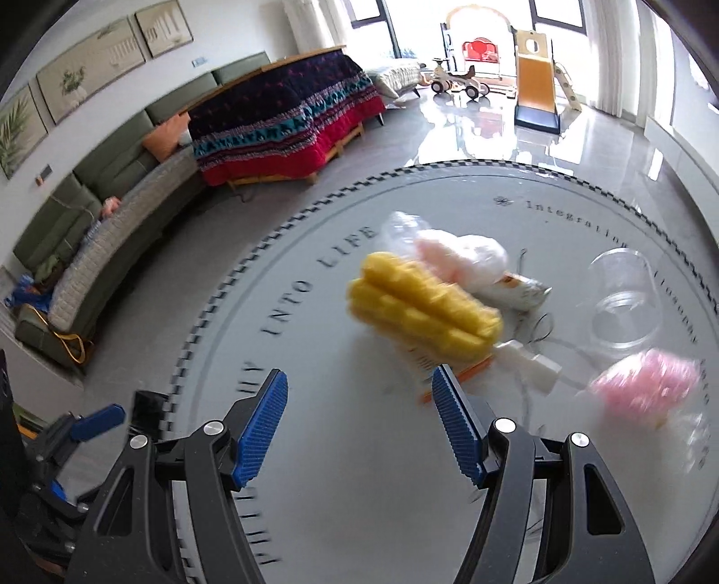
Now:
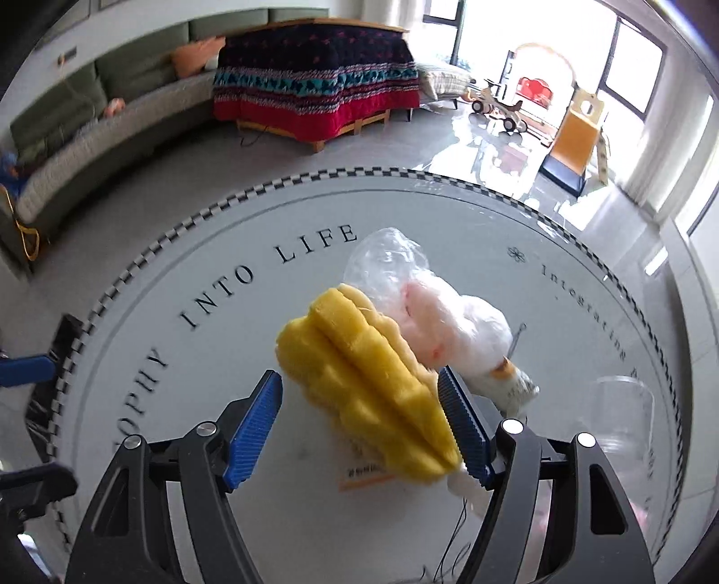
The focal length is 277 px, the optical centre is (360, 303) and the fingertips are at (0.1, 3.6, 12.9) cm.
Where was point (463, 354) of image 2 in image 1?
[471, 272]
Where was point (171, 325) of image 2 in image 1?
[257, 340]
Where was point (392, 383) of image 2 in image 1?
[424, 293]
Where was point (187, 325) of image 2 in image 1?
[270, 335]
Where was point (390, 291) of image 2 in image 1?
[408, 251]
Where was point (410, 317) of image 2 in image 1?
[426, 260]
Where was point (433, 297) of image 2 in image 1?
[436, 242]
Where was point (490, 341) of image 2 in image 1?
[488, 258]
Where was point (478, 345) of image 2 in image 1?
[479, 262]
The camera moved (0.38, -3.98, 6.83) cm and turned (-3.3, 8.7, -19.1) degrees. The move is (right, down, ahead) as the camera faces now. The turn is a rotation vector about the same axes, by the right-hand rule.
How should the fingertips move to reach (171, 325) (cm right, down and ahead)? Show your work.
Same point in image 1: (257, 340)
Lens distortion: too large to triangulate
Estimated depth ≈ 19.2 cm
Right of the camera ≈ -15.8 cm
Down from the camera ≈ 1.8 cm
Offset = (right, down, depth) - fingertips = (-15.8, 1.8, 19.2) - (0.1, 3.6, 12.9) = (-15.9, -1.8, 6.3) cm
If I closed now, would that point be between the fingertips? no
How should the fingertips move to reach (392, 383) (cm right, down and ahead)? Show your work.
Same point in image 1: (424, 293)
Lens distortion: small
Corrected for the turn = (424, 293) rotated by (3.3, -8.7, 19.1) degrees = (384, 292)
Parallax in y = 292 - 383 = -91 px
Pixels from centre = 292 - 303 = -11 px
Depth = (focal length * move down - pixels from centre * move ahead) / parallax = (277 * (-3.98) - (-11) * 6.83) / (-91) = (-1102.46 - (-75.13)) / (-91) = -1027.33 / (-91) = 11.3 cm
Right of the camera ≈ 1.3 cm
Down from the camera ≈ 3.4 cm
Offset = (right, down, depth) - fingertips = (1.3, 3.4, 11.3) - (0.1, 3.6, 12.9) = (1.2, -0.2, -1.6) cm
If I closed now, would that point be between the fingertips? yes
